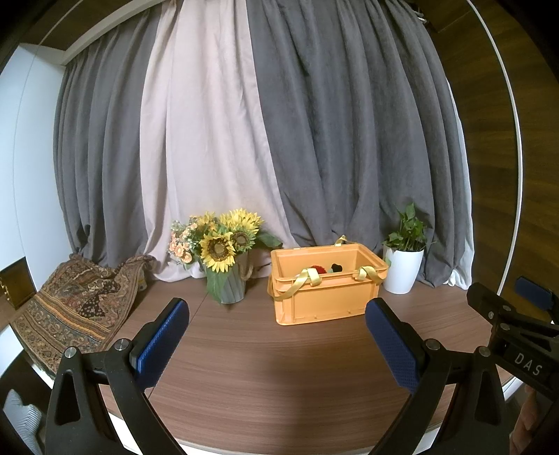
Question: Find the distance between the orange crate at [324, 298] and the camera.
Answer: 50.4 centimeters

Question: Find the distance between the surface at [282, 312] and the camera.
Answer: 51.5 centimeters

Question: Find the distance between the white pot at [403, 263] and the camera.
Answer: 55.2 centimeters

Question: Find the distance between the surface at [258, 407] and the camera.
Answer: 29.5 centimeters

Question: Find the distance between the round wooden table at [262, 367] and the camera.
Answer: 39.3 centimeters

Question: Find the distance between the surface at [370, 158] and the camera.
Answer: 57.2 centimeters

